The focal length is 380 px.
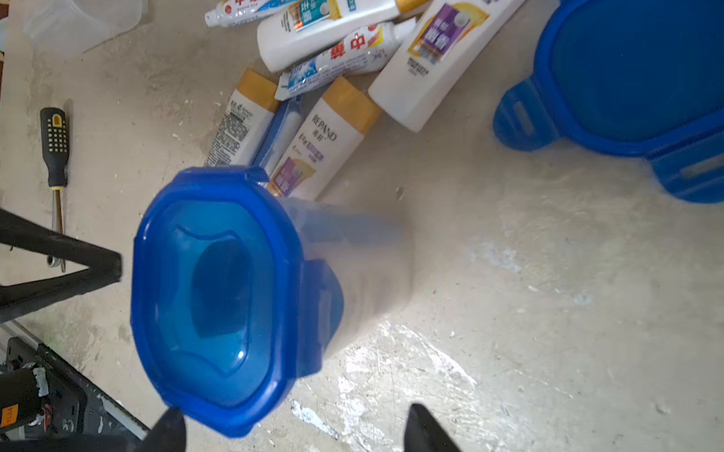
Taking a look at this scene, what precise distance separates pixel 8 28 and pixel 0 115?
12.7cm

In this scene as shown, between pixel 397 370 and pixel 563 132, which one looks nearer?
pixel 563 132

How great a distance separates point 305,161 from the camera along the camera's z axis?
253mm

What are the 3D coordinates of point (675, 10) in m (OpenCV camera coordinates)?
(0.135, -0.090, 0.195)

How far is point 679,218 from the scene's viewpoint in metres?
0.20

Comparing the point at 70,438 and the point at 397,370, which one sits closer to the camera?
the point at 70,438

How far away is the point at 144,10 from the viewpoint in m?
0.36

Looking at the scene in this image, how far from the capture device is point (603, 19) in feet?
0.67

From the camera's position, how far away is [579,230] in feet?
0.72

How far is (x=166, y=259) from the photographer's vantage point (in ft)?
0.45

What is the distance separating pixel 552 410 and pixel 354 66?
0.702 feet

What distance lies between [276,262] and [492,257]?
0.15 meters

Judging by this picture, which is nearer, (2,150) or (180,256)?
(180,256)

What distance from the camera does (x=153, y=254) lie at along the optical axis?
0.14 m

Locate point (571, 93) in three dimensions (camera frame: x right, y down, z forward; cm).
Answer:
(10.0, -6.2, 21.0)

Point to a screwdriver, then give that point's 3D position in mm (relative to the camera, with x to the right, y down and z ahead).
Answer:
[55, 147], at (-371, -89, 405)

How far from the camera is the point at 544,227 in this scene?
8.86 inches

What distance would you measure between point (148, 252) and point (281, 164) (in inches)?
5.43

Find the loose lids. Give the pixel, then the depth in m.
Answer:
(655, 51), 0.199 m
